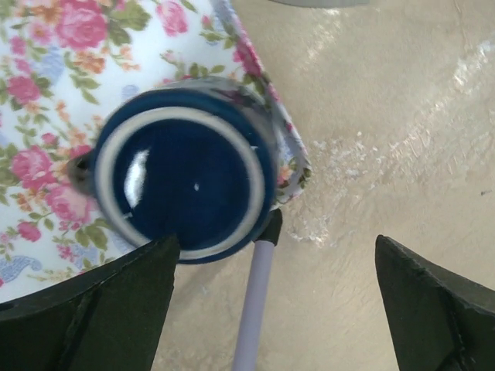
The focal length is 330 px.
**how far is the floral tray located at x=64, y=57 away from the gripper tips
(Unit: inches)**
6.9 in

